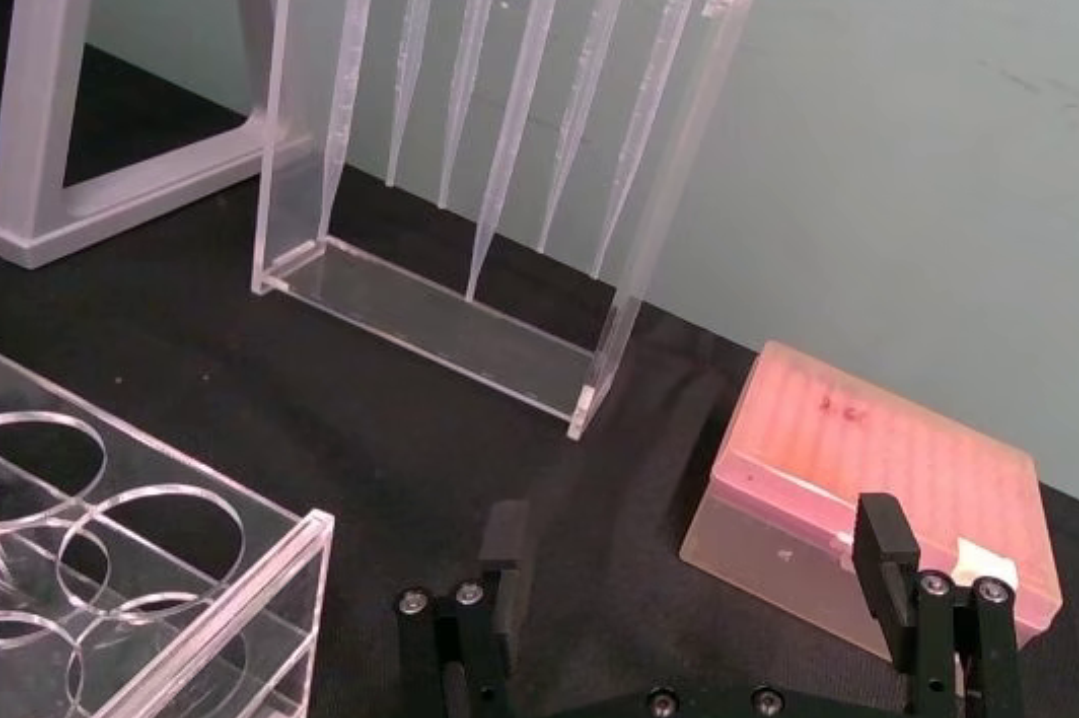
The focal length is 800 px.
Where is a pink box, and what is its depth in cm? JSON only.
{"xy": [818, 437], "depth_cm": 28.3}
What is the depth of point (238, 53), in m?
0.84
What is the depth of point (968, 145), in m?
0.62
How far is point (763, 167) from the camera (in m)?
0.69
